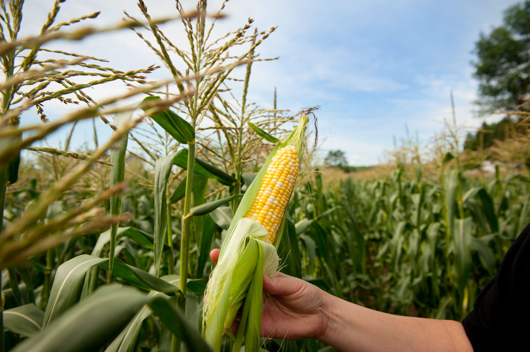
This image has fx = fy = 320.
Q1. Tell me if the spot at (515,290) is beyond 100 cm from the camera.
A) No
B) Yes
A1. A

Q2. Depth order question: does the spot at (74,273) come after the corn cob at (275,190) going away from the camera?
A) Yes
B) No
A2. B

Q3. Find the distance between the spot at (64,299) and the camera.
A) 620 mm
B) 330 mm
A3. B

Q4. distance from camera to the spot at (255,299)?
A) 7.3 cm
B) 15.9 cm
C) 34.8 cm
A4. C

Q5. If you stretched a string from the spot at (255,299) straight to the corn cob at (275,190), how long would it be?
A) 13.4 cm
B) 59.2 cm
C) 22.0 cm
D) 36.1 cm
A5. A

